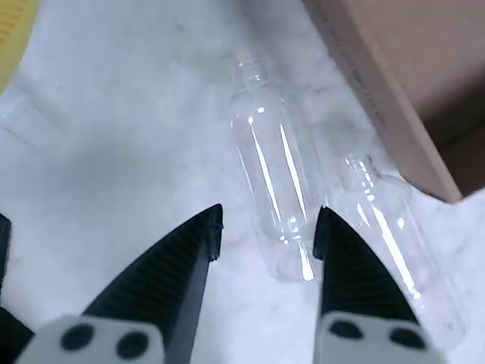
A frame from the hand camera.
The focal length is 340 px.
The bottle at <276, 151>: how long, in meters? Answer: 0.137 m
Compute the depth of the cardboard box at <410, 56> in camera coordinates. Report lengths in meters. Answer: 0.182 m
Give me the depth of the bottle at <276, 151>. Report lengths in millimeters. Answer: 196 mm
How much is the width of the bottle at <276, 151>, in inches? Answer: 1.6 in
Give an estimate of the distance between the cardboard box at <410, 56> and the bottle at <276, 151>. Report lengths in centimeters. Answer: 8.6 cm
